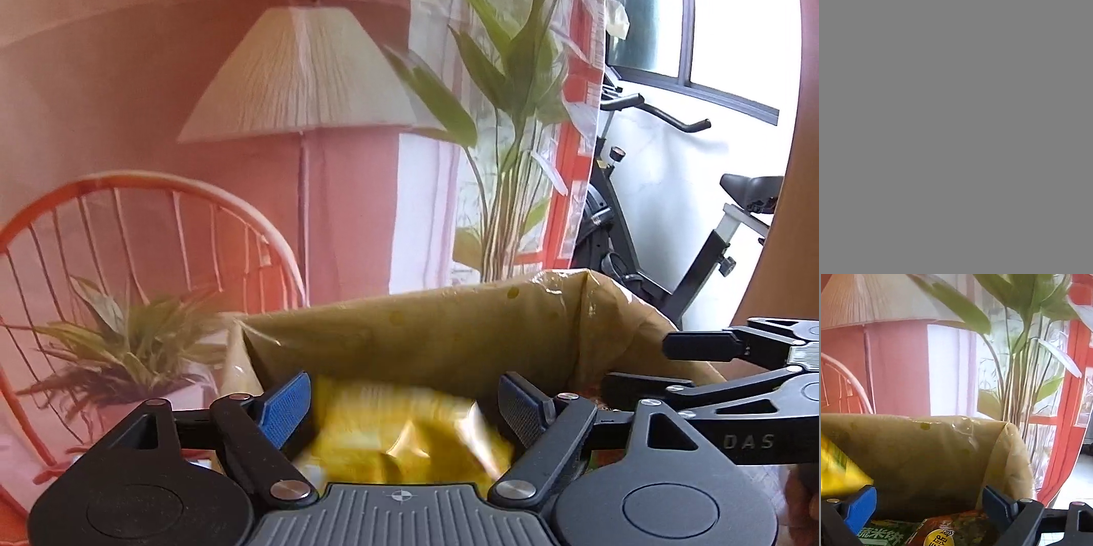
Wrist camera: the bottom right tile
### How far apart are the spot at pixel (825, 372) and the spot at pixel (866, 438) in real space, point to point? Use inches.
8.0

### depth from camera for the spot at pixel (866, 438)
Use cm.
26.6

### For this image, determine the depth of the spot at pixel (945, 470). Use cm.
26.4

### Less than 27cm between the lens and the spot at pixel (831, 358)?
nope

